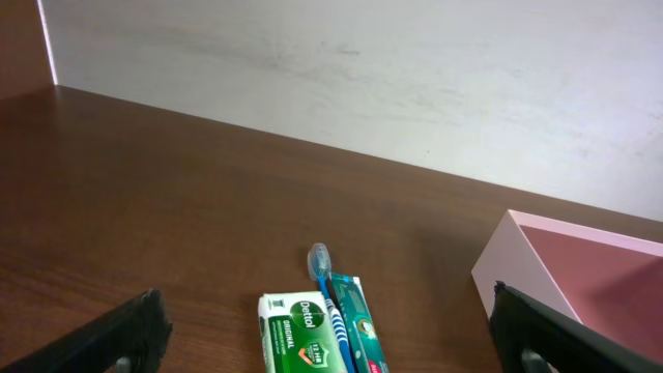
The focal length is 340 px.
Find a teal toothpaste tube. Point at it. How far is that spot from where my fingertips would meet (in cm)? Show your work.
Where the fingertips would meet: at (328, 306), depth ≈ 9.5 cm
Teal toothpaste tube: at (365, 343), depth ≈ 26.6 cm
Forward = object depth - fingertip depth = 26.6 - 9.5 = 17.1 cm
Right of the fingertips ≈ 2.7 cm
Down from the fingertips ≈ 9.0 cm
Straight-line distance = sqrt(forward^2 + right^2 + down^2) = sqrt(17.1^2 + 2.7^2 + 9.0^2) = 19.5 cm
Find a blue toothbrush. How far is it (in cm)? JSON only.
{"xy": [318, 254], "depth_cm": 33.8}
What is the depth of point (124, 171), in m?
0.430
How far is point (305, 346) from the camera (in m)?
0.240
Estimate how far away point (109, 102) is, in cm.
59.9
